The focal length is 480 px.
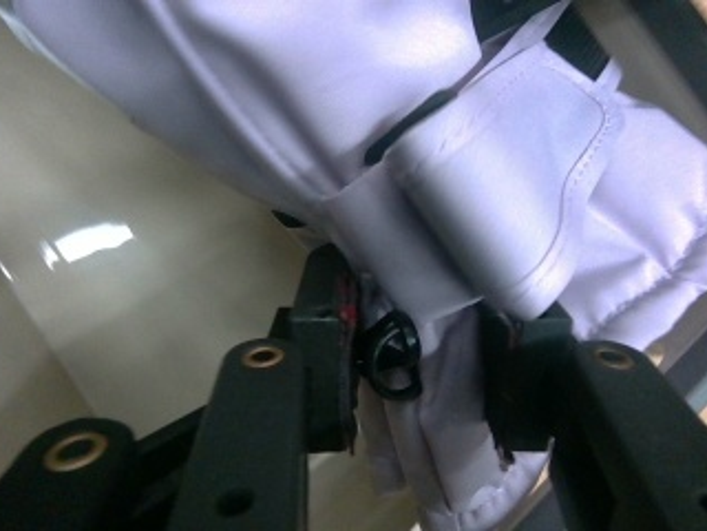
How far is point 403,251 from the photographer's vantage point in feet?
0.270

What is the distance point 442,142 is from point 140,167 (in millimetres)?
123

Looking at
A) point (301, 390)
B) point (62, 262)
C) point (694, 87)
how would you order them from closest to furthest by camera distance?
point (301, 390) < point (694, 87) < point (62, 262)

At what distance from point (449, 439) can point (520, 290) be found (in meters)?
0.031

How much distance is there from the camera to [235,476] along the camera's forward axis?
5.2 centimetres

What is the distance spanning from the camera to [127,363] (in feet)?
0.484

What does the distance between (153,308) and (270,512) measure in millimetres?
119

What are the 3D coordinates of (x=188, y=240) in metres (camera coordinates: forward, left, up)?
(0.160, 0.054, 0.008)

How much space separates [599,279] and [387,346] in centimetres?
5.7

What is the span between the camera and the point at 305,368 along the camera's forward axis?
0.074m

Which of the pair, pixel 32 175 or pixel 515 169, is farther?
pixel 32 175

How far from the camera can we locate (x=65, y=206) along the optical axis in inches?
6.00

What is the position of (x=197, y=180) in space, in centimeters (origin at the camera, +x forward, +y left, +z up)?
(16.4, 5.3, 2.9)

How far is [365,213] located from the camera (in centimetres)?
7.9

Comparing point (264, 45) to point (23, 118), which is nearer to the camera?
point (264, 45)

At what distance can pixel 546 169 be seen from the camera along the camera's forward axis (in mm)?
76

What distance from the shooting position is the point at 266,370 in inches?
2.70
